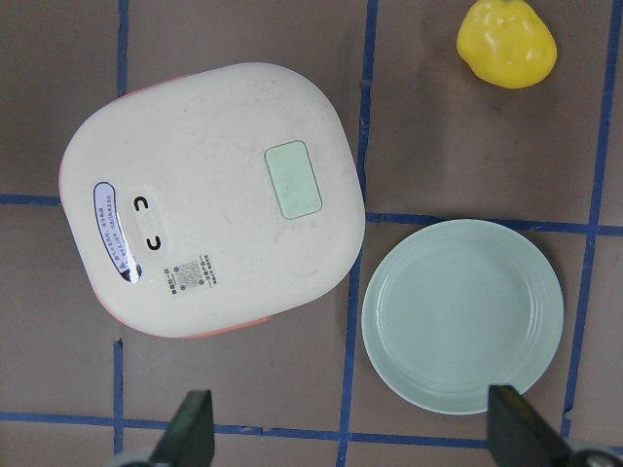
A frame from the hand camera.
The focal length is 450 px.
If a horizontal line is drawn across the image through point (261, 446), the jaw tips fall above it.
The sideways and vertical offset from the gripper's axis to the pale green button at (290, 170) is 2.7 centimetres to the left and 8.6 centimetres up.
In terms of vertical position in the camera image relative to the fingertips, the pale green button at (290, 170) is further up.
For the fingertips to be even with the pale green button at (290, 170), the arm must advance 12.1 centimetres.
